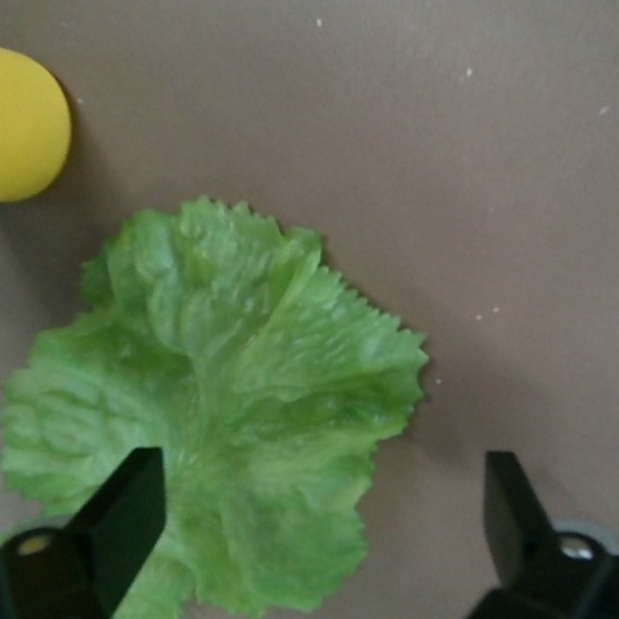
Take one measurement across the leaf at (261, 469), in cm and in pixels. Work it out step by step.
True size ≈ 11.6 cm
Endpoints: (85, 297), (359, 564)
Apparent size = √((359 - 85)² + (564 - 297)²) = 383 px
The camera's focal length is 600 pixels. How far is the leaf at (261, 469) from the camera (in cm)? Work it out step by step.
Distance from the camera = focal length · true size / apparent size = 600 · 11.6 / 383 = 18.2 cm
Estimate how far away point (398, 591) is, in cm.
17.6
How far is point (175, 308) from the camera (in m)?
0.176
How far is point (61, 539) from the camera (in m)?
0.109
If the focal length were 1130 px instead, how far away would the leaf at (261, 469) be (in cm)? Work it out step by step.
Distance from the camera = focal length · true size / apparent size = 1130 · 11.6 / 383 = 34.2 cm
